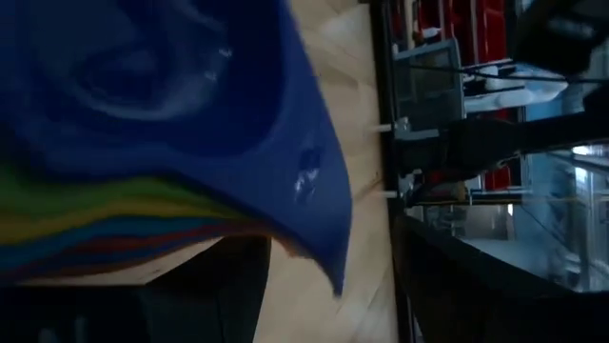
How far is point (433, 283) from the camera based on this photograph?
77 millimetres

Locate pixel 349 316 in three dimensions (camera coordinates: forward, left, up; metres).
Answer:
(0.317, -0.045, -0.147)

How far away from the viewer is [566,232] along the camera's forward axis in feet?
11.998

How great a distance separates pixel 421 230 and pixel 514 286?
3.2 centimetres

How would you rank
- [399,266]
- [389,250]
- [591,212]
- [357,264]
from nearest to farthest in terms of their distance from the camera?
[399,266] → [357,264] → [389,250] → [591,212]

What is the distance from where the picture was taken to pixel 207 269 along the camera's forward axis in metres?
0.066

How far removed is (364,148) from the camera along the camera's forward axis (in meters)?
0.409

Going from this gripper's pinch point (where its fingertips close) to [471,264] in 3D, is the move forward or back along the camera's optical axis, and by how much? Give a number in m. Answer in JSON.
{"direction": "back", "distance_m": 0.042}

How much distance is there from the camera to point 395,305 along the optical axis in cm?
52.1

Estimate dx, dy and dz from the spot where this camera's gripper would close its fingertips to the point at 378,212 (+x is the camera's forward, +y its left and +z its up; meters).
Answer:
(0.345, -0.096, -0.038)

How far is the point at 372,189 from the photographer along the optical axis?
43.4 centimetres

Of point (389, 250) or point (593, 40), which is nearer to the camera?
point (593, 40)

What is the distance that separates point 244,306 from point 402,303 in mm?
517

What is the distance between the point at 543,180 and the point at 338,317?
4404mm

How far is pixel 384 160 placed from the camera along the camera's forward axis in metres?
0.505

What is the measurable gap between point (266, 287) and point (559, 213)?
4.650 m

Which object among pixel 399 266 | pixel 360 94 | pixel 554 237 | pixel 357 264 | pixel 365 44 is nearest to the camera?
pixel 399 266

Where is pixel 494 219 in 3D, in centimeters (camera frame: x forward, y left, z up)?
(397.6, -244.5, -58.9)

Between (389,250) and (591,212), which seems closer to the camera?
(389,250)

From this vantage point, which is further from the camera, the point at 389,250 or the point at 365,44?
the point at 389,250

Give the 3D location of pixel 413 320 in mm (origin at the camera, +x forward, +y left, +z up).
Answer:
(534, -187, -255)

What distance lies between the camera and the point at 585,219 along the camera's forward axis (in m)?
3.547

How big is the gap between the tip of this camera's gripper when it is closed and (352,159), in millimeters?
253

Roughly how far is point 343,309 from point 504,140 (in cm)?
32.0

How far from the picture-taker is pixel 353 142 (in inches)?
14.37

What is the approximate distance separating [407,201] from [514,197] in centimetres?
348.1

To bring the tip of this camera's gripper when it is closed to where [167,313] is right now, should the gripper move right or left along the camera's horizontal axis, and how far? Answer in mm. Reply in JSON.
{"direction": "left", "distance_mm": 29}
